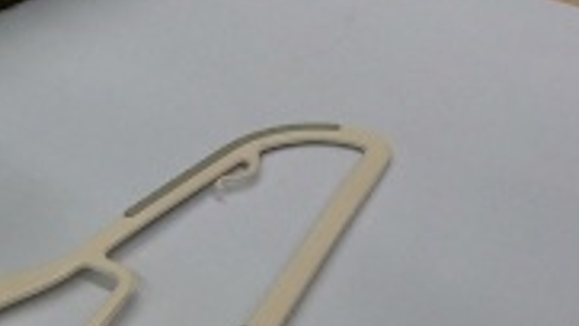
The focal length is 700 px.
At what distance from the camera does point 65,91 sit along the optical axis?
38.3 cm

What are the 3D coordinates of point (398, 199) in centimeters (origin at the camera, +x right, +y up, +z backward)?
(4.7, -1.7, -31.8)

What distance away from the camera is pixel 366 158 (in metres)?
0.336

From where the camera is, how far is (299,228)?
0.994ft

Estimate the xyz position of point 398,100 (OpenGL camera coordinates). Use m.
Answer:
(0.056, 0.033, -0.379)

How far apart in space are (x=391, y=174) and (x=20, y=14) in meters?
0.276

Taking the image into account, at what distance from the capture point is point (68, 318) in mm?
261

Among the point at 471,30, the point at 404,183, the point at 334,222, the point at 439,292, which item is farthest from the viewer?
the point at 471,30

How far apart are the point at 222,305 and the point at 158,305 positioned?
25 mm

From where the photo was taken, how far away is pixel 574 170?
335 millimetres

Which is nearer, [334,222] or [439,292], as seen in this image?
[439,292]

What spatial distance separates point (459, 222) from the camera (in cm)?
30.8

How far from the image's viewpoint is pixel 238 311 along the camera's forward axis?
26.7cm

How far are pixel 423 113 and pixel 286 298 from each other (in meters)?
0.146

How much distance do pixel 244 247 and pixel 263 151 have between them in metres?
0.063

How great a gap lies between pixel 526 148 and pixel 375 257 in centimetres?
10.6

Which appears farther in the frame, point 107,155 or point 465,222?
point 107,155

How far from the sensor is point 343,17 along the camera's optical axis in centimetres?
44.9

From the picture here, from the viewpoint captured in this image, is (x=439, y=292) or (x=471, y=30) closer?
(x=439, y=292)

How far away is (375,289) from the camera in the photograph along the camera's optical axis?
10.93 inches

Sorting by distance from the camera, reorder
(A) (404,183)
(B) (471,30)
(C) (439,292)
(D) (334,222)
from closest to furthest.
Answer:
(C) (439,292) → (D) (334,222) → (A) (404,183) → (B) (471,30)

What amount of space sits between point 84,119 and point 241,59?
101 mm

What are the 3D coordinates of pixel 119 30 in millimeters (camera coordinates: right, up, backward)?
(-109, 85, -437)
